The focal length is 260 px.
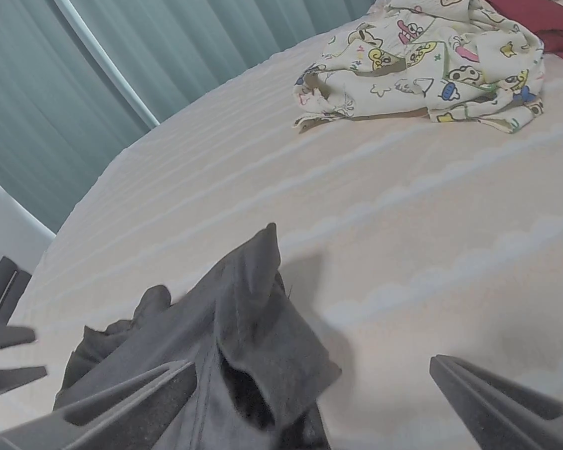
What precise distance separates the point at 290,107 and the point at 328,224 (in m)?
0.30

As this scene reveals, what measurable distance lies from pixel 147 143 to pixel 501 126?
3.794ft

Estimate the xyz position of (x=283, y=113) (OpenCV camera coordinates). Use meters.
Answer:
(0.002, -0.189, 0.423)

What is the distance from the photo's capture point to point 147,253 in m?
0.33

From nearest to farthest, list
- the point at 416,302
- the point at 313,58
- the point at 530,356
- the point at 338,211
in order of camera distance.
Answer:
1. the point at 530,356
2. the point at 416,302
3. the point at 338,211
4. the point at 313,58

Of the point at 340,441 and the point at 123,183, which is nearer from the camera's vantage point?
the point at 340,441

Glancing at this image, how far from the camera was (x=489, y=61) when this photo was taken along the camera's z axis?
0.571 ft

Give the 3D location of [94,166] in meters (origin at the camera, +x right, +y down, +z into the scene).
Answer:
(-1.323, -0.421, 1.602)

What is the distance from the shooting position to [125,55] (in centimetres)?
118.0

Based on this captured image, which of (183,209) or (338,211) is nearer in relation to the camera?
(338,211)

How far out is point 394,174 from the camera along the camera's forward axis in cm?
20.5

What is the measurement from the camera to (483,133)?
0.603 feet

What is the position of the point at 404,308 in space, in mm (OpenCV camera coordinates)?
(70, 48, 133)

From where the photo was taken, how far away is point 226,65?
1298mm

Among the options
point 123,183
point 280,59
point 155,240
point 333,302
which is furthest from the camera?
point 280,59

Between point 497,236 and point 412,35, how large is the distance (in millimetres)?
290

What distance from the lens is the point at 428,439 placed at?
0.08 m

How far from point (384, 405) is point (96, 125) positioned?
1.95 meters

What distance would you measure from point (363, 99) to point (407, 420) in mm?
288

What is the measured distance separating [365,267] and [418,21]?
13.00 inches

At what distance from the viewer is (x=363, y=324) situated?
14.0 centimetres

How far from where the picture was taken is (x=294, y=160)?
0.30 meters

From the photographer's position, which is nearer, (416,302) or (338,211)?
(416,302)
